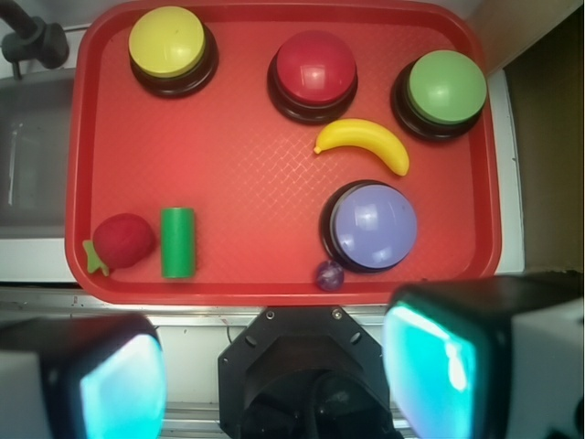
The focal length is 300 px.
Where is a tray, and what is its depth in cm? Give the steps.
Position in the image: (214, 151)
Endpoints: (70, 152), (494, 152)
Apparent span = 494 − 70 = 424 px
Physical span ≈ 39.8 cm
Distance from the camera = focal length × physical span / apparent span = 300 × 39.8 / 424 = 28.2 cm
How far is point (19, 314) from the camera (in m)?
0.276
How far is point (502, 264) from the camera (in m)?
0.290
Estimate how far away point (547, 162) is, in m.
0.264
